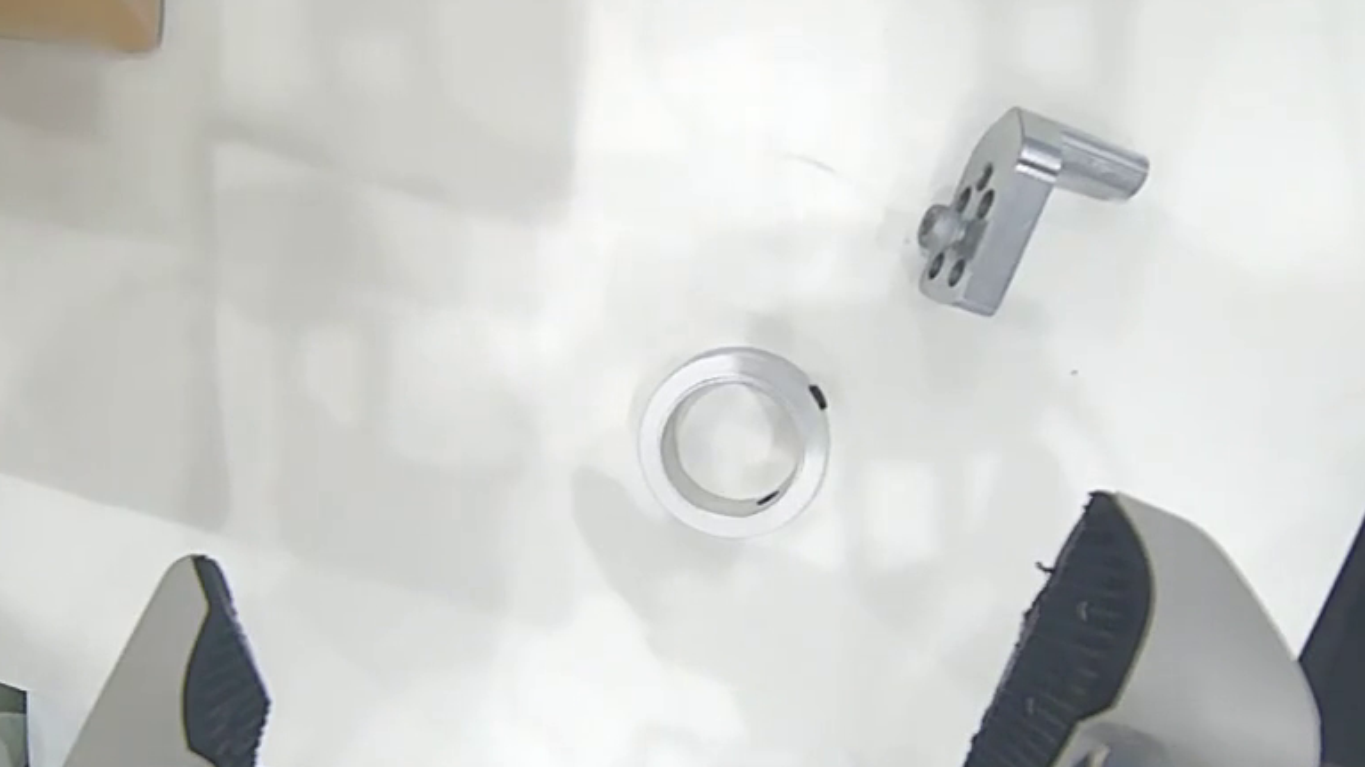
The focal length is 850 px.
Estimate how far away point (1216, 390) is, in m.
0.197
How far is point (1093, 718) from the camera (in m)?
0.084
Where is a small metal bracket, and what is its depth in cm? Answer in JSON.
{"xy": [969, 237], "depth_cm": 18.4}
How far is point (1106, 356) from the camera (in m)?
0.201
